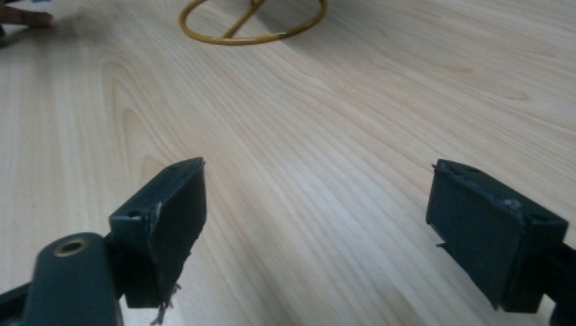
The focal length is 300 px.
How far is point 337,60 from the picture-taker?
9.43 inches

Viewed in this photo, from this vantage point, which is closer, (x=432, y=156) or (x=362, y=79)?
(x=432, y=156)

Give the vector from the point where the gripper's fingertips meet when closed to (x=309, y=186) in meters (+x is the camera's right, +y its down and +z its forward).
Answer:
(0.002, 0.006, 0.043)

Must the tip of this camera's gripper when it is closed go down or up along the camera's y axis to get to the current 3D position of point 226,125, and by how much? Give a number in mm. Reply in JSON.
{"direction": "up", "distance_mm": 31}

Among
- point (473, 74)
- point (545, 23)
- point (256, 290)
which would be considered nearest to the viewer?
point (256, 290)

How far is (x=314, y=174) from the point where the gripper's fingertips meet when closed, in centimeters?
4.9

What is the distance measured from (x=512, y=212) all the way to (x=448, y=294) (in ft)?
0.215

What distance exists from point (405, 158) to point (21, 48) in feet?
1.264

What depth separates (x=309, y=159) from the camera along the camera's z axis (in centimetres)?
16.8

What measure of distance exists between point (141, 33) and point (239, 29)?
0.346 ft

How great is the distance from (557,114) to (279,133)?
16.9cm

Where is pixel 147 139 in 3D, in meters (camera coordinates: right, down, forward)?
(-0.091, -0.015, 0.191)

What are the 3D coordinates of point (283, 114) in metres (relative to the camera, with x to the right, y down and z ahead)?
(-0.003, -0.032, 0.197)

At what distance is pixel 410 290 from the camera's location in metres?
0.117

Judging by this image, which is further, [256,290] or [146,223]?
[256,290]

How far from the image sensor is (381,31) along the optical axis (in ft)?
0.877

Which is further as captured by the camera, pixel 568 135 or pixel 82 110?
pixel 82 110

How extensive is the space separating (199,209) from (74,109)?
19.4 cm

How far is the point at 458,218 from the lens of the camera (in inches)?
3.26

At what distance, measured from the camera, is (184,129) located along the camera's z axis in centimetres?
19.4

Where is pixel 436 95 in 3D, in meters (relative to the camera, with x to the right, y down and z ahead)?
(0.101, -0.045, 0.199)

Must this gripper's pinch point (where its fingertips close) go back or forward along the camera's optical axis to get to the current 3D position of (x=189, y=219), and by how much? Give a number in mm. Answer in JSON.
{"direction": "back", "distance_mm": 28}

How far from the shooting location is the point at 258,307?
4.61 inches

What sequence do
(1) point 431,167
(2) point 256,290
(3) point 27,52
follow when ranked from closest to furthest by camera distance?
1. (2) point 256,290
2. (1) point 431,167
3. (3) point 27,52

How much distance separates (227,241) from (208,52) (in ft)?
0.628

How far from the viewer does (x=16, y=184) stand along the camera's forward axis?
0.565 feet

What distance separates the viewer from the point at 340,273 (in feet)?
0.406
